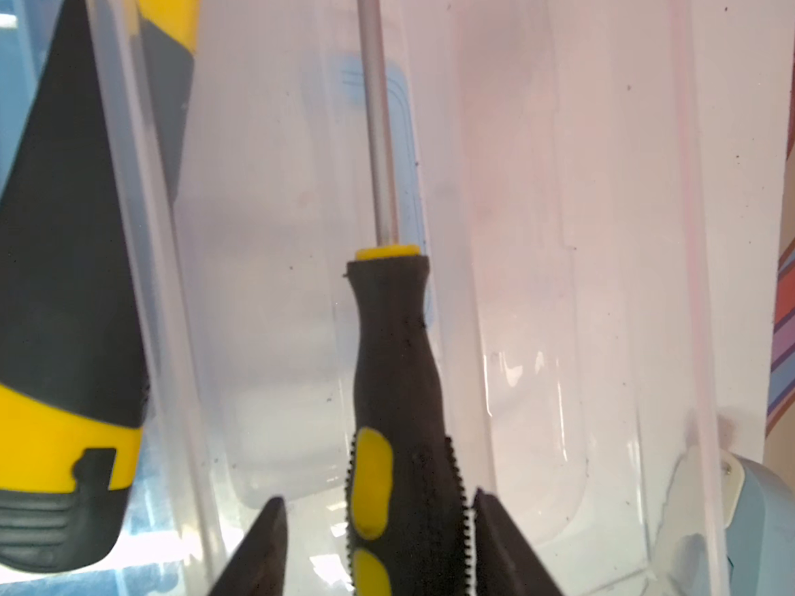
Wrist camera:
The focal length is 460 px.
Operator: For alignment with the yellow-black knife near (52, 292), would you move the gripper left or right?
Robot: left
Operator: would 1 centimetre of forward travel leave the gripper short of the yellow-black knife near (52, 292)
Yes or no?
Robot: yes
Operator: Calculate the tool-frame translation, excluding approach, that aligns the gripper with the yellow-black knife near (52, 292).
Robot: 0.074 metres to the left / 0.033 metres up
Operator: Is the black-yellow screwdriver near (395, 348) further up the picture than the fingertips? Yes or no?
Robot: yes
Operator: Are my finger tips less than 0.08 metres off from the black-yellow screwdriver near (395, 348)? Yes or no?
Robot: yes
